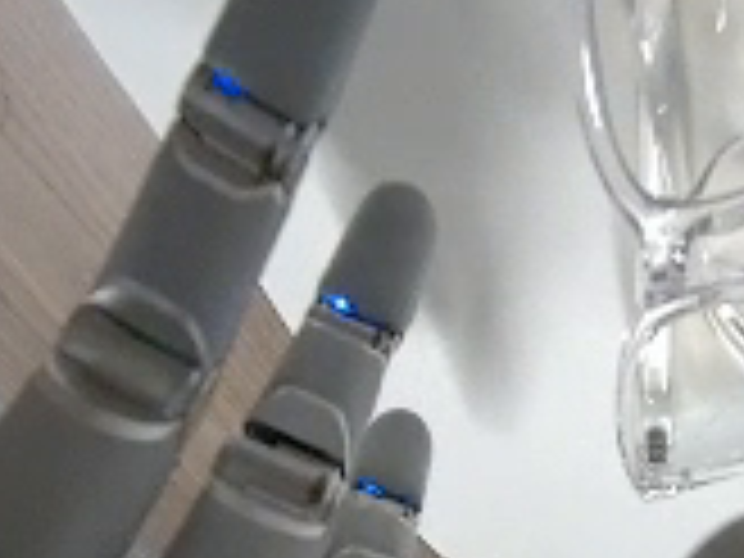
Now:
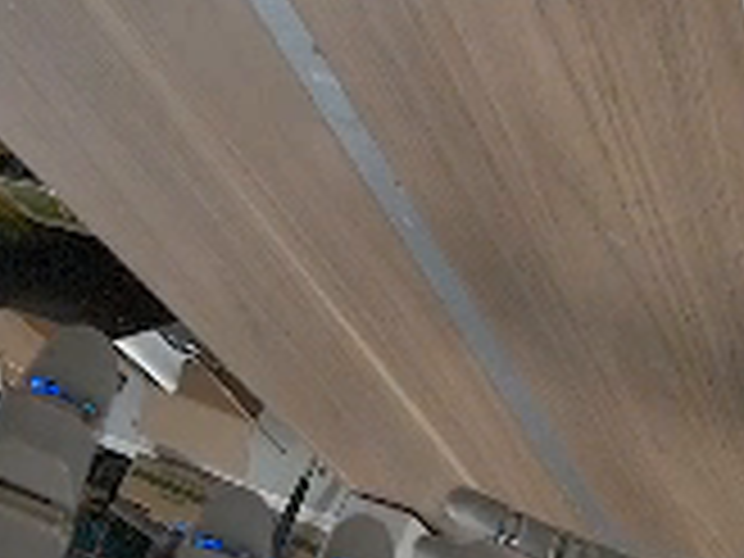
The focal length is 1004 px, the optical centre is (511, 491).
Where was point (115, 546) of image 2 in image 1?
out of view
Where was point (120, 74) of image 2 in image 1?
out of view
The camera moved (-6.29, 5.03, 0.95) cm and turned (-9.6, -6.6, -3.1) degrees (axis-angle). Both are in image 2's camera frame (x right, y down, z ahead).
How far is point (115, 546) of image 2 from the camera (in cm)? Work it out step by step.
Match in image 1: out of view, so can't triangulate
Estimated depth ~ 232.2 cm
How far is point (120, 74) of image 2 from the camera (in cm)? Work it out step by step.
Match in image 1: out of view, so can't triangulate
Estimated depth ~ 42.7 cm
